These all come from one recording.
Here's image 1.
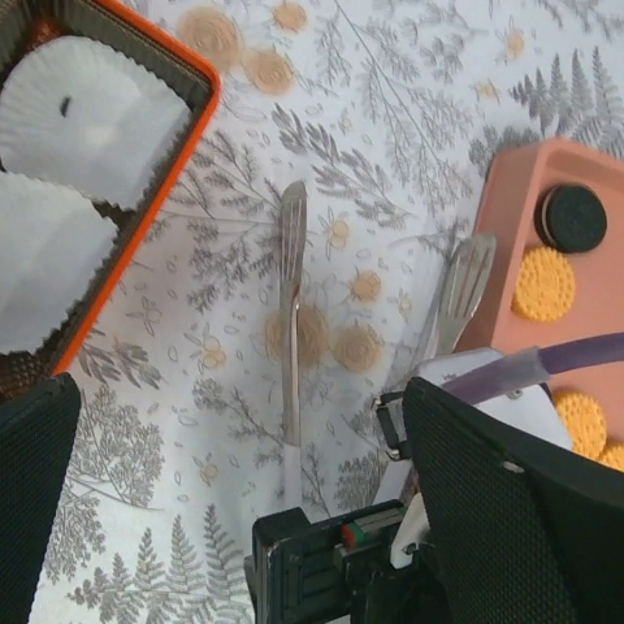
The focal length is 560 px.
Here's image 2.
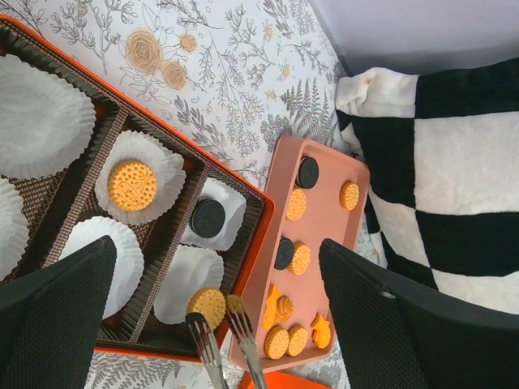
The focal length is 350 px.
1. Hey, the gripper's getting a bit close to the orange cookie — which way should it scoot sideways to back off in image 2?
Right
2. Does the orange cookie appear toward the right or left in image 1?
Right
